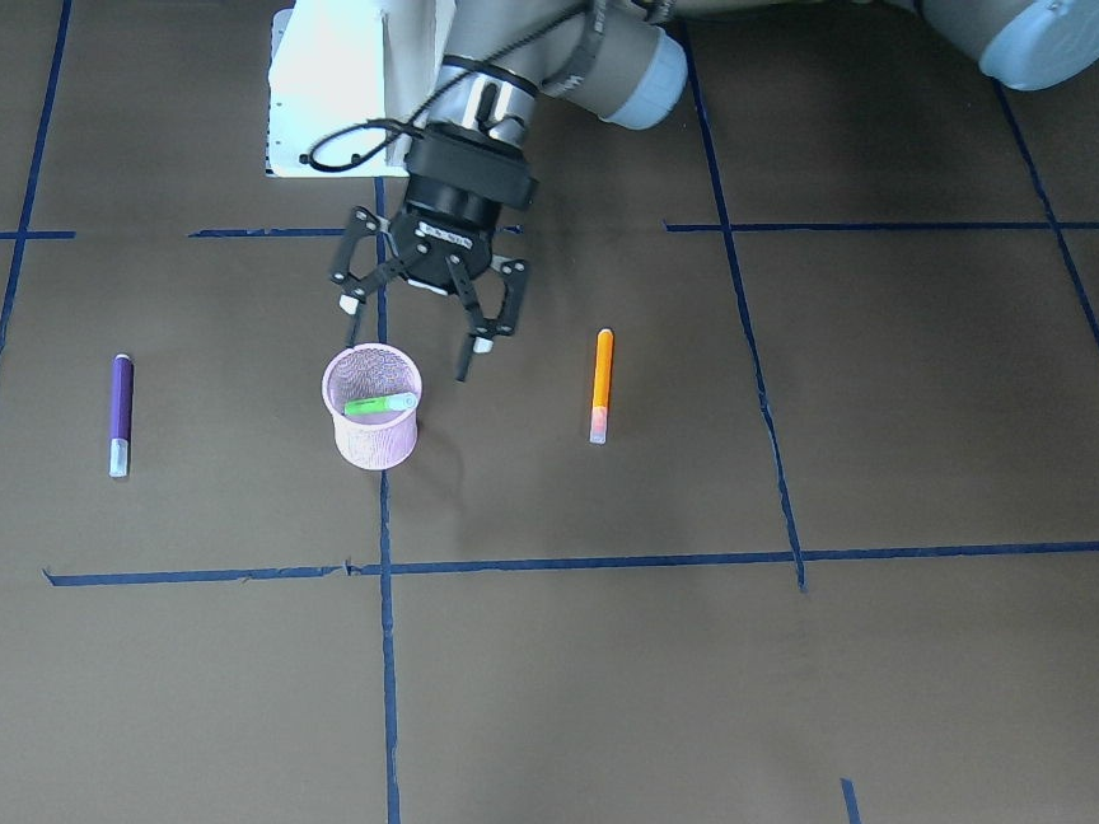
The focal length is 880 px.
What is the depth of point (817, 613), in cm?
83.8
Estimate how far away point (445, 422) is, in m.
0.895
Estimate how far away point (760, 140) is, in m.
1.074
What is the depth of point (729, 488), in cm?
88.3
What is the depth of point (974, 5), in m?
0.749
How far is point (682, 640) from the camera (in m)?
0.816
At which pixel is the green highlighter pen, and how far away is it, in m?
(369, 406), 0.855 m
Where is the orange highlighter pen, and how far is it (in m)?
(601, 397), 0.914 m
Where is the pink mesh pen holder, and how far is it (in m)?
(373, 402), 0.847 m
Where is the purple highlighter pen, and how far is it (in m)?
(122, 365), 0.900 m
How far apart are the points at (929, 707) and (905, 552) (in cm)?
14.9
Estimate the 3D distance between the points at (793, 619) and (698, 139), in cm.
59.4
